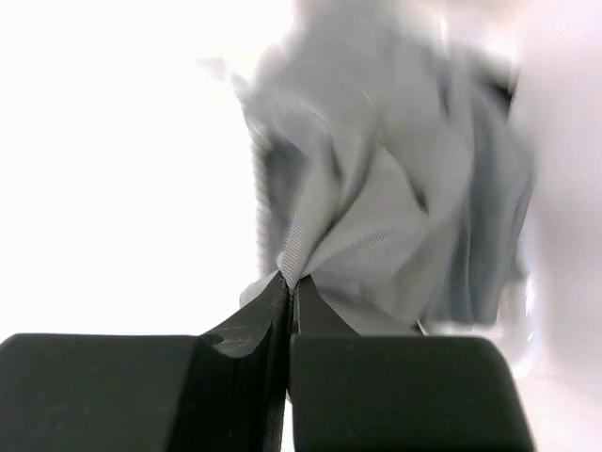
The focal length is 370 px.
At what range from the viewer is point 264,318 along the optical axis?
0.088 m

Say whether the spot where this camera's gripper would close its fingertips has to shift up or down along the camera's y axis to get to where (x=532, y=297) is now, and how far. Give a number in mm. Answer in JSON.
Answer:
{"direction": "down", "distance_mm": 54}

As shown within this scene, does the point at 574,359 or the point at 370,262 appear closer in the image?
the point at 370,262

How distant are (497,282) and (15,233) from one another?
50.3cm

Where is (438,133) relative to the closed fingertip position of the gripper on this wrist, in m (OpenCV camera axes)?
(0.115, -0.095, 0.162)

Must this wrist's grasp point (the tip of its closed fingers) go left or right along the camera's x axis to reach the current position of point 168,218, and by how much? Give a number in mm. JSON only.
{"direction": "left", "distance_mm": 155}

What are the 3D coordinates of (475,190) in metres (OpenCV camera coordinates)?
(0.164, -0.032, 0.364)

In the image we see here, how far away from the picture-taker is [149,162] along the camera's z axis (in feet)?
1.406

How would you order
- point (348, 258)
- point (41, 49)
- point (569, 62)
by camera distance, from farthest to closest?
point (41, 49) > point (569, 62) > point (348, 258)

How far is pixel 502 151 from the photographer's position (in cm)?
36.0

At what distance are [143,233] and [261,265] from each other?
0.138 metres

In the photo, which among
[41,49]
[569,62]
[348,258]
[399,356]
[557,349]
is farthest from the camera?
[41,49]

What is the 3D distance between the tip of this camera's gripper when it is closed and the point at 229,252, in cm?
28.8

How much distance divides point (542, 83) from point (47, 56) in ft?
1.710

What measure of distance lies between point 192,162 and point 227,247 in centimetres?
10.9

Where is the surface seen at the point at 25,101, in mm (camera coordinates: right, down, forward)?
(-327, -141, 421)

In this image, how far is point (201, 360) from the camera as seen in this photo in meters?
0.035

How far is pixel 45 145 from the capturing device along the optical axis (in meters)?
0.416

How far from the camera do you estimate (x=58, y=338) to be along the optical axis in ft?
0.111

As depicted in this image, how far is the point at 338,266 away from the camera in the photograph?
15.6 centimetres

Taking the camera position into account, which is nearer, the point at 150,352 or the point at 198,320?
the point at 150,352

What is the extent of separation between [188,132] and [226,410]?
17.24 inches

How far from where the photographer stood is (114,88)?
1.433 ft

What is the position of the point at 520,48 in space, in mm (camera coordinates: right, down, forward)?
(219, -181, 377)

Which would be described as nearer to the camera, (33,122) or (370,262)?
(370,262)

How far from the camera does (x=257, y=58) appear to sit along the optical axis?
1.394 feet

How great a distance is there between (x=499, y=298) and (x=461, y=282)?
5.4cm
